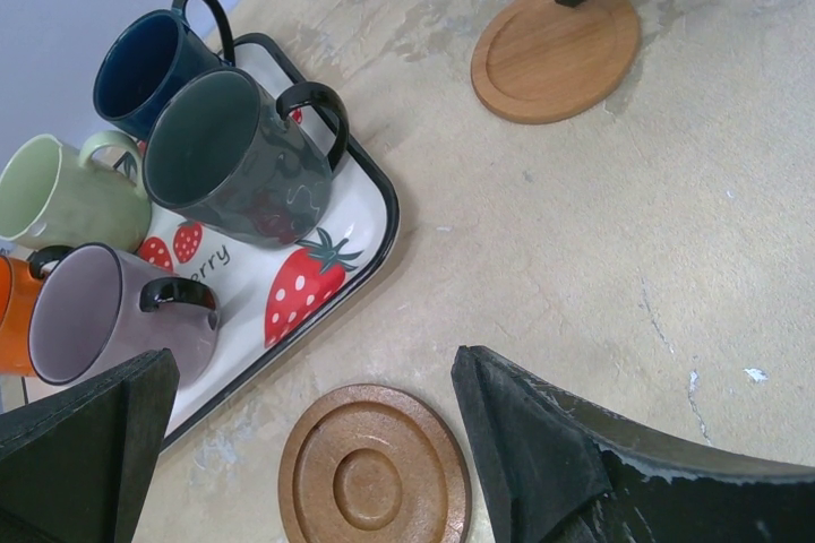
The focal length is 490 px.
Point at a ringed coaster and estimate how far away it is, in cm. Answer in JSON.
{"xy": [374, 470], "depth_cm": 26.0}
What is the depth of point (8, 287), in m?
0.365
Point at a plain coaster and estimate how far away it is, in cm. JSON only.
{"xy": [555, 57], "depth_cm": 27.6}
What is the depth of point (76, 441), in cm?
9.4
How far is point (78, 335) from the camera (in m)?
0.316
